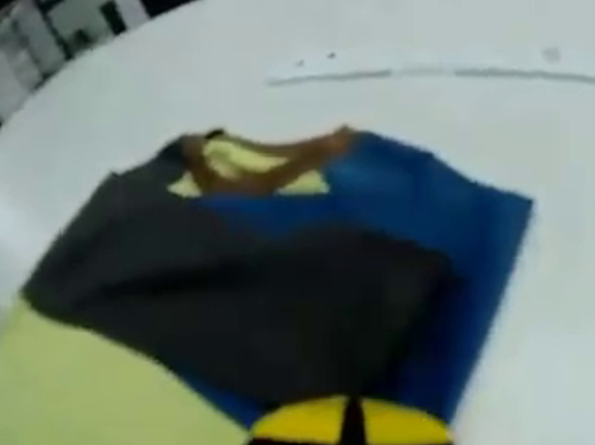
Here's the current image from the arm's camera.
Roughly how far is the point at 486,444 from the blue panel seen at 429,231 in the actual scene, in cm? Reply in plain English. The segment joining the point at 486,444 and the blue panel seen at 429,231 has a length of 10.0cm.
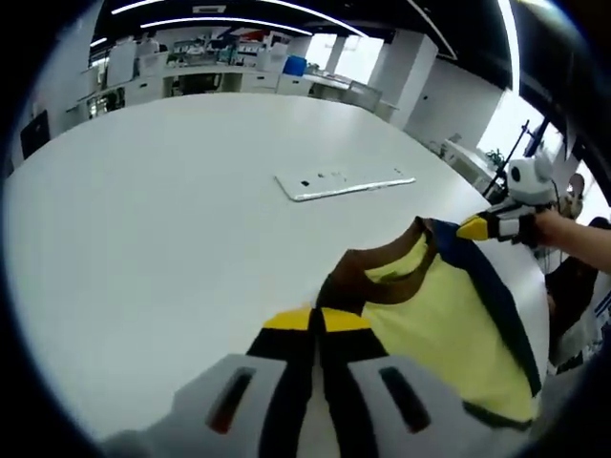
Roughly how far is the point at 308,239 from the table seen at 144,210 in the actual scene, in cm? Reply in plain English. The segment joining the point at 308,239 and the table seen at 144,210 has a length of 17.8cm.
